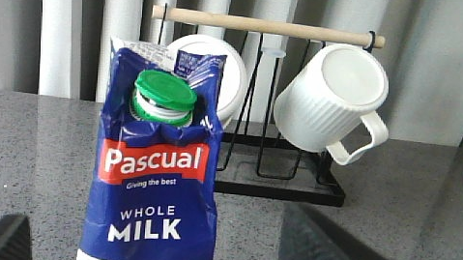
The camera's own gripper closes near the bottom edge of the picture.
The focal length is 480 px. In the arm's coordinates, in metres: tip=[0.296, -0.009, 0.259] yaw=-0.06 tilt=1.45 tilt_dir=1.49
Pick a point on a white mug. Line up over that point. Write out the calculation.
White mug: at (334, 95)
Spot straight below the gripper: below the image
Offset right in the image ≈ 0.172 m
Offset up in the image ≈ 0.310 m
Image right, in the arm's axes = (cos(yaw), sin(yaw)) = (cos(-0.06), sin(-0.06)) = (0.998, -0.060)
Image up, in the arm's axes = (-sin(yaw), cos(yaw)) = (0.060, 0.998)
Move = offset right * image right + offset up * image up = 0.172 * (0.998, -0.060) + 0.310 * (0.060, 0.998) = (0.190, 0.299) m
Target = tip + move = (0.296, -0.009) + (0.190, 0.299) = (0.486, 0.290) m
Distance to move = sqrt(0.190^2 + 0.299^2) = 0.354 m
Lined up before moving (within 0.02 m)? 0.354 >= 0.02, so no
